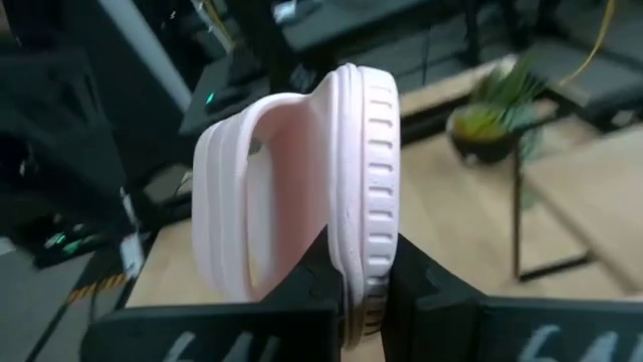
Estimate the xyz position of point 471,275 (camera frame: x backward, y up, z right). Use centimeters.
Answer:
(-34.8, -10.0, 15.4)

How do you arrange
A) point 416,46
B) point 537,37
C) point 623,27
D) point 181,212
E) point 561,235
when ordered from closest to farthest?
1. point 561,235
2. point 181,212
3. point 623,27
4. point 537,37
5. point 416,46

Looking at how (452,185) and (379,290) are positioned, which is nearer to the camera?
(379,290)

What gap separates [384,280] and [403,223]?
14.49 inches

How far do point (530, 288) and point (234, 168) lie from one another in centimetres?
32.8

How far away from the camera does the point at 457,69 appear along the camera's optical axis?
2564 mm

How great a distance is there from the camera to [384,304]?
0.083m

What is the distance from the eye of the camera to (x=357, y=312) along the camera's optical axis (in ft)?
0.264

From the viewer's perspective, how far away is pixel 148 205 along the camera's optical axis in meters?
0.598

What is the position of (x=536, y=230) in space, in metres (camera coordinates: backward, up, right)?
(-0.364, -0.056, 0.233)

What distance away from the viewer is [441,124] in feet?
1.850

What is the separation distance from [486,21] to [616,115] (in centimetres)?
295.3

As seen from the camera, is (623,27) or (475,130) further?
(623,27)

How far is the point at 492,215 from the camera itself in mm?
399

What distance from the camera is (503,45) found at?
2.676 meters

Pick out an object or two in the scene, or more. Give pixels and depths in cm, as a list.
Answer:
- strap (226, 201): 11.8 cm

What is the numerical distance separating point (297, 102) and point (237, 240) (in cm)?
5.7

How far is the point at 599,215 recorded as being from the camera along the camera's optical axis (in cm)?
19.3
